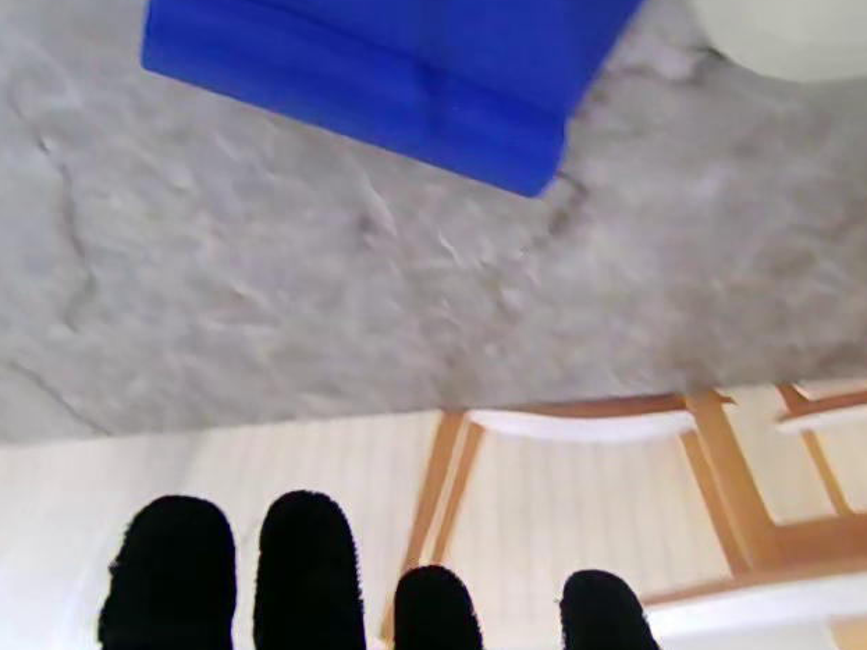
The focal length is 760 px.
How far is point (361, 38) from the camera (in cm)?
19.7
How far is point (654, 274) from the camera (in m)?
0.316
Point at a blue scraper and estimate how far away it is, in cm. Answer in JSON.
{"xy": [412, 22], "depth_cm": 19.5}
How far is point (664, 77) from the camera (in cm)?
22.6
